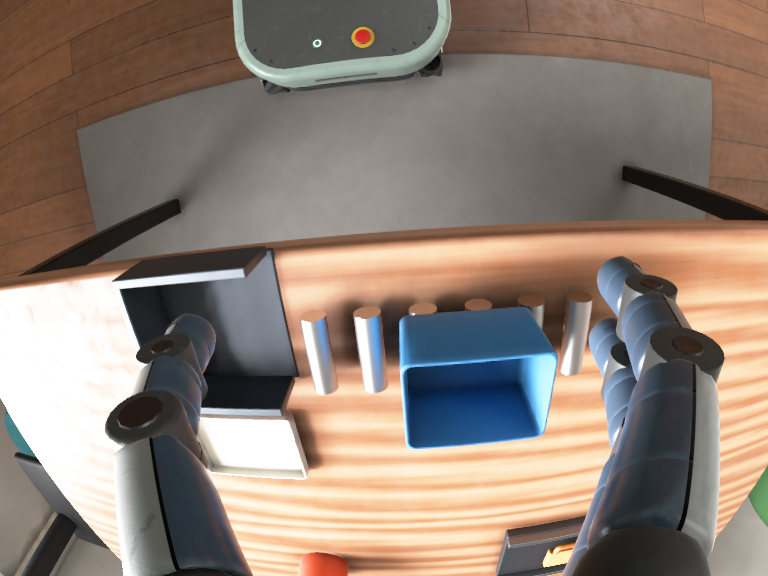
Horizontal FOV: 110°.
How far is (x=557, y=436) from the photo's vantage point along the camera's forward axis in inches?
18.28

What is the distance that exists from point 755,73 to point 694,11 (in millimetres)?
365

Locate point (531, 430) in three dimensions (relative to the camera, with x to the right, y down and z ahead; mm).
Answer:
(128, 124, 317)

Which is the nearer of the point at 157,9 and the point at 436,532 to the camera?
the point at 436,532

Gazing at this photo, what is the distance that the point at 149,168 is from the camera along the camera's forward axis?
43.18 inches

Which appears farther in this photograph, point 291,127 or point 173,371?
point 291,127

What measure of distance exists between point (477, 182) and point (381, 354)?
85.2 cm

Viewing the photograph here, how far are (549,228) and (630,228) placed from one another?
0.093 metres

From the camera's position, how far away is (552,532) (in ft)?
1.735

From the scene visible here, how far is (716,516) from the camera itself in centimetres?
3.3

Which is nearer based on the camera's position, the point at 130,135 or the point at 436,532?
the point at 436,532

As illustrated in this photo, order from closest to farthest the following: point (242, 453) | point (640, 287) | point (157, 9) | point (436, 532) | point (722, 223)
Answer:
point (640, 287)
point (722, 223)
point (242, 453)
point (436, 532)
point (157, 9)

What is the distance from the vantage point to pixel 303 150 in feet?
3.533

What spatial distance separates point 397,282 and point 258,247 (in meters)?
0.137

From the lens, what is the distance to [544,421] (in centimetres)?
30.4

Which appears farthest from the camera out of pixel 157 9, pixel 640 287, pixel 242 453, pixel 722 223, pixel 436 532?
pixel 157 9

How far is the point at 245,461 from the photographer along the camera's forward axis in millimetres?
495

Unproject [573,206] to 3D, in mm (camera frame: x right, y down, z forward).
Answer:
(579, -249, 1113)

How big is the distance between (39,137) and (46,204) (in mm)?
270

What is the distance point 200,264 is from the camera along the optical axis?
0.335 m

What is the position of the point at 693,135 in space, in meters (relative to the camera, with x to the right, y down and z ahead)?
(1.031, -0.508, 0.984)

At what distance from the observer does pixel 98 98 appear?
101.0 cm

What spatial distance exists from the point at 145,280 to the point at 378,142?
0.866 meters
